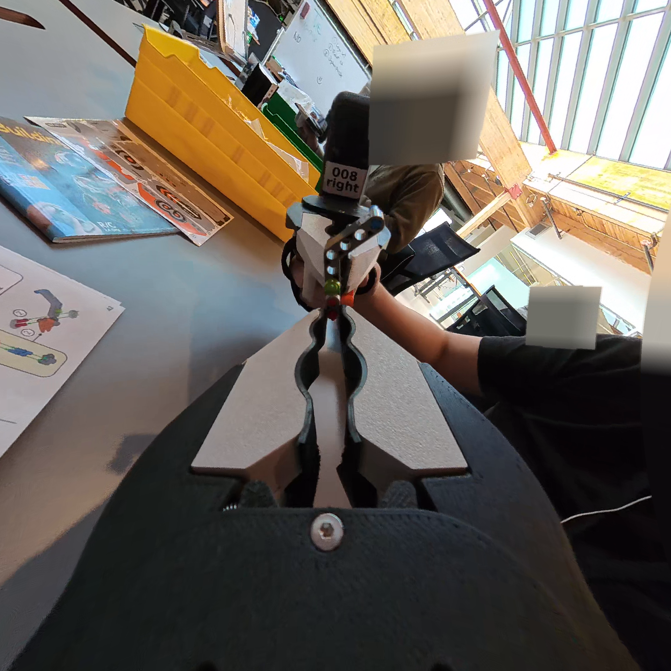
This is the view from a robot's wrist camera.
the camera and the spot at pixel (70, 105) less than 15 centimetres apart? No.
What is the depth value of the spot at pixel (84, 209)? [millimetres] About 227 millimetres.
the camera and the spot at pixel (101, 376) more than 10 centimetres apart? Yes.
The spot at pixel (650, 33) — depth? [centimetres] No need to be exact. About 361 centimetres.
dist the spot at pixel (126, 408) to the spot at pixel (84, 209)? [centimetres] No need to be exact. About 18 centimetres.
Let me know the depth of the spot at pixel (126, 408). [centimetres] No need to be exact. About 16 centimetres.
